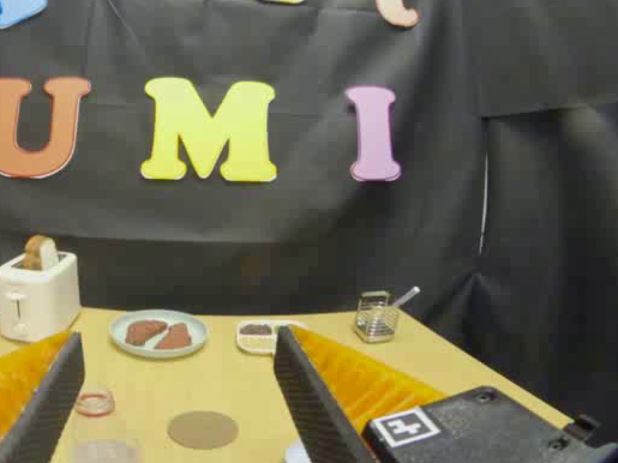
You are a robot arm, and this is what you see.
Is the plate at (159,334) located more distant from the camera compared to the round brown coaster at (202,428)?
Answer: yes
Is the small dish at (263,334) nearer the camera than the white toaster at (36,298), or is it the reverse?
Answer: the white toaster
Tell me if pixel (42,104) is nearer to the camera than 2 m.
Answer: yes
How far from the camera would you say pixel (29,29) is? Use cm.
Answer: approximately 71.3 cm
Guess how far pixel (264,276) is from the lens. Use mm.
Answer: approximately 992 mm
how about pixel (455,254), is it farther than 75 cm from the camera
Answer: yes
